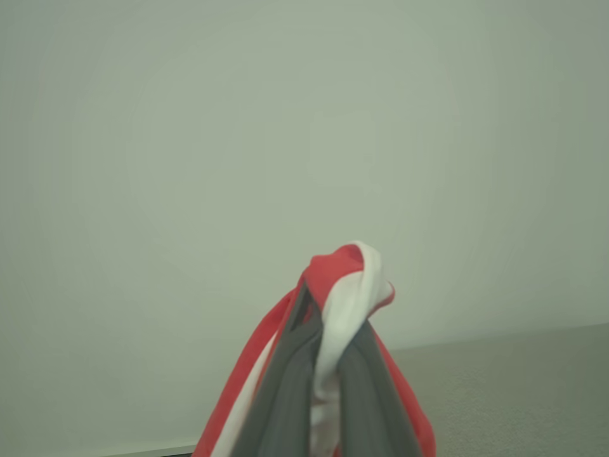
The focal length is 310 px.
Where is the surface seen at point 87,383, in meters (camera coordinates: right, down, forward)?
(-0.499, 0.354, 0.708)

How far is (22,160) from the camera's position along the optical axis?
0.637 meters

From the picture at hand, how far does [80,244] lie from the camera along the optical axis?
66.9cm

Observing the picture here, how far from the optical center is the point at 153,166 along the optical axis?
669mm

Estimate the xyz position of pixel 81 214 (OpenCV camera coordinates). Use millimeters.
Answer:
(-455, -28, 662)

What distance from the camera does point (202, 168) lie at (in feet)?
2.234

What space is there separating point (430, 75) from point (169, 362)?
87.7cm

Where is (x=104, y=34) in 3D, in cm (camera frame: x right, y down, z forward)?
(-37.7, -36.7, 62.9)

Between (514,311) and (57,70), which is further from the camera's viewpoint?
(514,311)

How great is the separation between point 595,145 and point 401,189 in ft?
1.763

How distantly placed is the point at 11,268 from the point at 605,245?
1385mm

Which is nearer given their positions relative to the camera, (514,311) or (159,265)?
(159,265)

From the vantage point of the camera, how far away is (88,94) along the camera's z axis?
25.13 inches

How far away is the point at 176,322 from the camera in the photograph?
716 millimetres

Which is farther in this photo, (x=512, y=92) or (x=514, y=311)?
(x=514, y=311)

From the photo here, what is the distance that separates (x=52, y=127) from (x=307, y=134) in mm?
499

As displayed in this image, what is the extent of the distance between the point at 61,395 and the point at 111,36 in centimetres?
77.4

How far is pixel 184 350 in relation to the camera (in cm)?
72.9

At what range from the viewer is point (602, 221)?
70.2 cm

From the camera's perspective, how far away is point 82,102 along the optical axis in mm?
638

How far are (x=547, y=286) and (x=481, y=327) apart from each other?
0.224m
